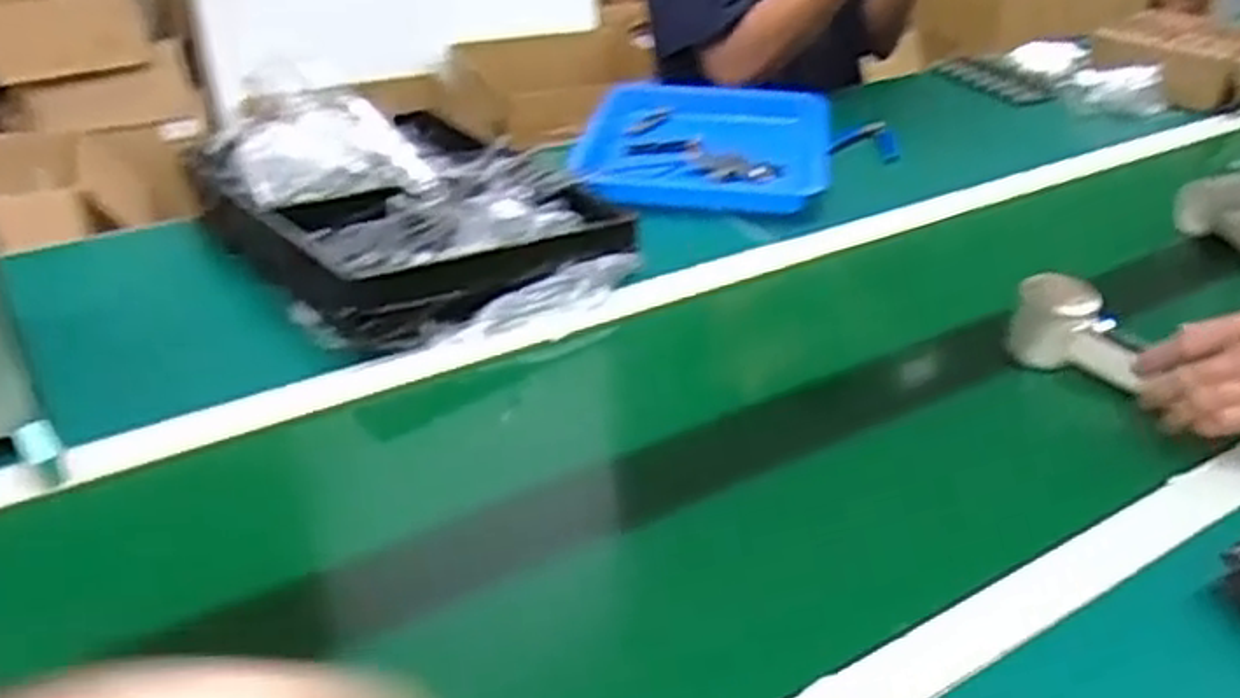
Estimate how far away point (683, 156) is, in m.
1.202
